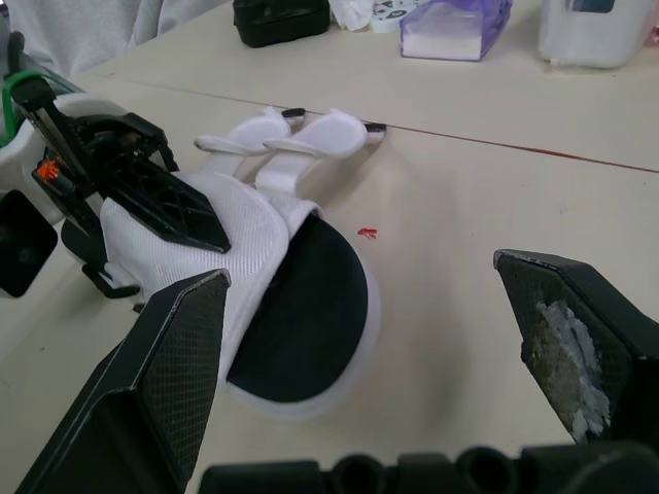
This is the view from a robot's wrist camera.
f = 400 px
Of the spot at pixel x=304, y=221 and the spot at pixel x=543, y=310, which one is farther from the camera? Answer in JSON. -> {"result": "spot at pixel x=304, y=221"}
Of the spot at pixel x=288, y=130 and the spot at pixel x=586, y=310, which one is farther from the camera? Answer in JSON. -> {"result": "spot at pixel x=288, y=130"}
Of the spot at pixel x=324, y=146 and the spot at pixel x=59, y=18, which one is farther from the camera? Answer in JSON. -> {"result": "spot at pixel x=59, y=18"}
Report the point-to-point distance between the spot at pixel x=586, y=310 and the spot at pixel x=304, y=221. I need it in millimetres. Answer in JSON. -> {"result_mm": 149}
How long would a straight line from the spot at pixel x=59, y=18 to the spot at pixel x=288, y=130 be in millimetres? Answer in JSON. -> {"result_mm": 734}
